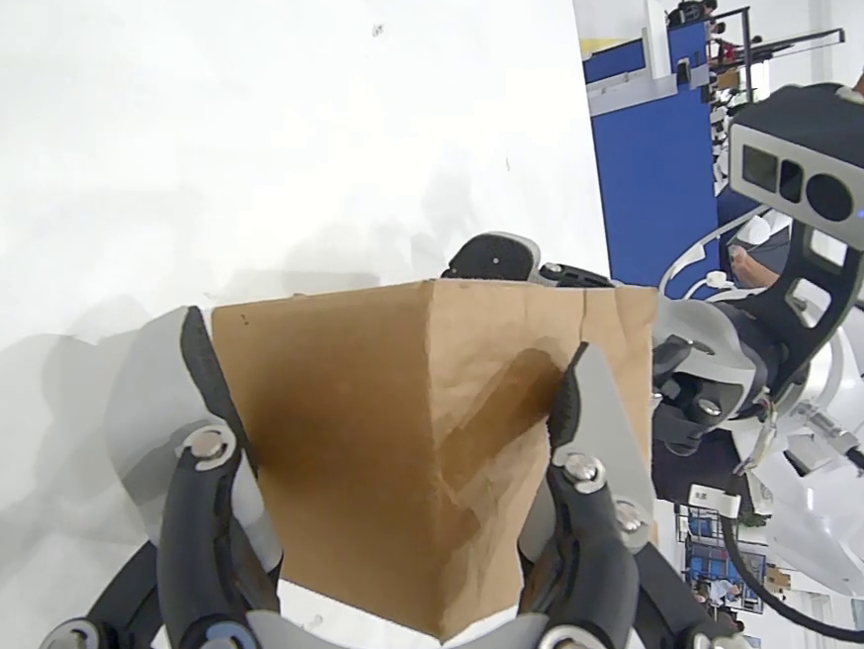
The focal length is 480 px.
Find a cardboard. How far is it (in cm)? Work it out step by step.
Location: (391, 412)
Opposite edges: (421, 630), (435, 281)
Span in pixels = √((435 - 421)² + (630 - 281)²) = 349 px
Physical span ≈ 7.9 cm
Depth = focal length · physical span / span in pixels = 480 · 7.9 / 349 = 10.9 cm
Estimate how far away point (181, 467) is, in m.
0.08
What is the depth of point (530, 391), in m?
0.12
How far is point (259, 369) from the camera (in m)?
0.12
